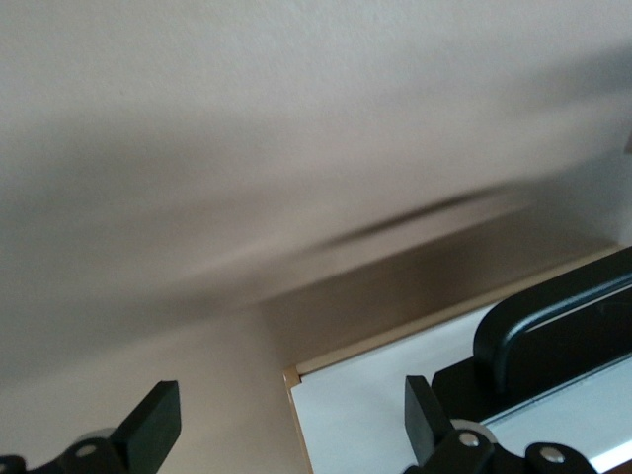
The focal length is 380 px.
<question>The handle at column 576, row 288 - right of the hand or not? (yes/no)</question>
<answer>Yes.</answer>
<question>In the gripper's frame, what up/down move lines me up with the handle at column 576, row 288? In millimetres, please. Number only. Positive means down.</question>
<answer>-36</answer>
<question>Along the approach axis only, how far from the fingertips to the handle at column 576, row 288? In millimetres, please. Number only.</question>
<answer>31</answer>
